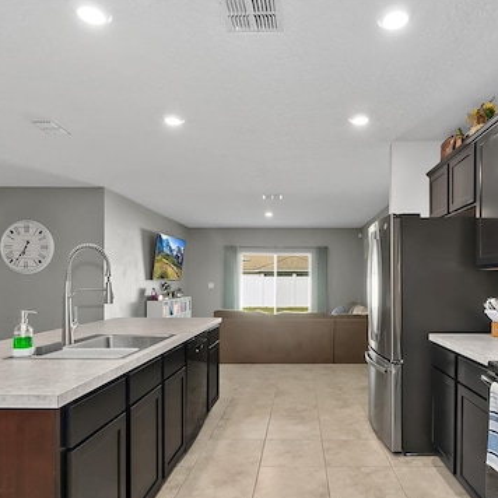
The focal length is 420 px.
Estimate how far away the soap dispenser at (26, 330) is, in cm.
202.3
